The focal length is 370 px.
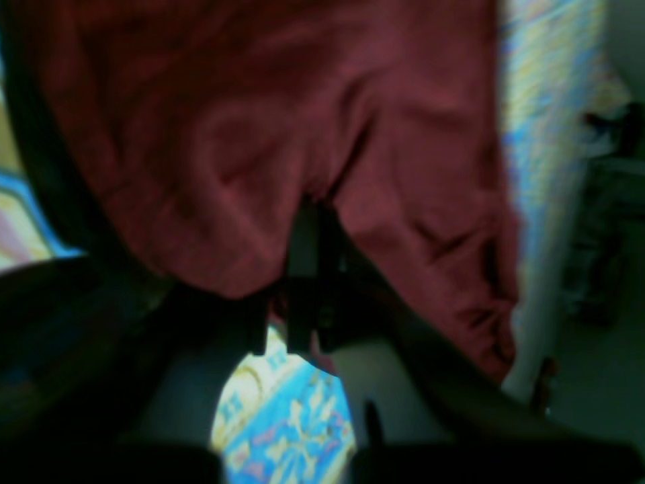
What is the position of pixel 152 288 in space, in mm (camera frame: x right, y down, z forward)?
(-51, 14, 105)

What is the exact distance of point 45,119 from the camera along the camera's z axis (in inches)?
2.90

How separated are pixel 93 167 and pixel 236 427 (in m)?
0.118

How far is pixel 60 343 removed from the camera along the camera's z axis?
0.089 meters

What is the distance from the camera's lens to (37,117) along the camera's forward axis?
73 millimetres

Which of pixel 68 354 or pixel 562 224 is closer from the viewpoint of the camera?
pixel 68 354

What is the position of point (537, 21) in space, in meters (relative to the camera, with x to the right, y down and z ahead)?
(0.213, -0.219, 0.381)

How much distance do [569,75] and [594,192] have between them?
932 mm

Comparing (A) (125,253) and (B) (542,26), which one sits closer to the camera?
(A) (125,253)

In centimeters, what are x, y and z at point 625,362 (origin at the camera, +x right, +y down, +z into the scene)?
(140.6, 56.5, 180.0)

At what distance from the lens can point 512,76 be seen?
0.356 m

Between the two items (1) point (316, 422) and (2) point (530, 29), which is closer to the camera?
(1) point (316, 422)

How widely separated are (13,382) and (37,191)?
0.154ft

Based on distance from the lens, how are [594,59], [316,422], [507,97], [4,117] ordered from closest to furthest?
1. [4,117]
2. [316,422]
3. [507,97]
4. [594,59]

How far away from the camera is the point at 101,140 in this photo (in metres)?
0.075

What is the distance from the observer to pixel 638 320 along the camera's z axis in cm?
182.4

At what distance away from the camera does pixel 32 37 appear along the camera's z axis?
7.0 centimetres

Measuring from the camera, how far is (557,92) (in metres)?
0.545

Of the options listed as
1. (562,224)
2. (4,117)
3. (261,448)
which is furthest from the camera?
(562,224)

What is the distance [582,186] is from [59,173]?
4.366ft

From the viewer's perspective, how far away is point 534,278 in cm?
74.7

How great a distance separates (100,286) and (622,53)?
967mm
